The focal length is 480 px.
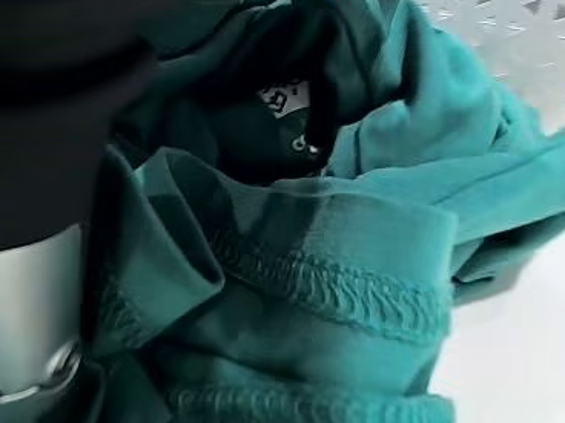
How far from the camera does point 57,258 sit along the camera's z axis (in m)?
0.074

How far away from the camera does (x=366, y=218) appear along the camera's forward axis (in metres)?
0.096

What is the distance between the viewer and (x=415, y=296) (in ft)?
0.322

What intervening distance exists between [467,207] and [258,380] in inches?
2.86

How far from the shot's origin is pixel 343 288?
9.5cm

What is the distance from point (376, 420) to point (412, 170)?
65mm

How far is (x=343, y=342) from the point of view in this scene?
0.095 m

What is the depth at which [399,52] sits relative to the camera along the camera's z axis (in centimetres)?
14.8

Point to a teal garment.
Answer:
(355, 293)

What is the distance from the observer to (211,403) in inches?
3.82

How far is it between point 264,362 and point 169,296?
0.075 feet

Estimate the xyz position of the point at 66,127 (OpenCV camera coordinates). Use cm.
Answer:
(-2.8, -1.1, 5.9)

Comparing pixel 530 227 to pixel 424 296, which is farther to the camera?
pixel 530 227

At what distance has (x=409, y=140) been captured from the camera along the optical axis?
0.471ft

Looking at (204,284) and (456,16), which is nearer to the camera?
(204,284)

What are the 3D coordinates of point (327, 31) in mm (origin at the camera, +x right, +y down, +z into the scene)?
(14, -55, 147)

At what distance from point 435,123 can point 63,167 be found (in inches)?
4.42

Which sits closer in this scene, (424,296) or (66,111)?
(66,111)
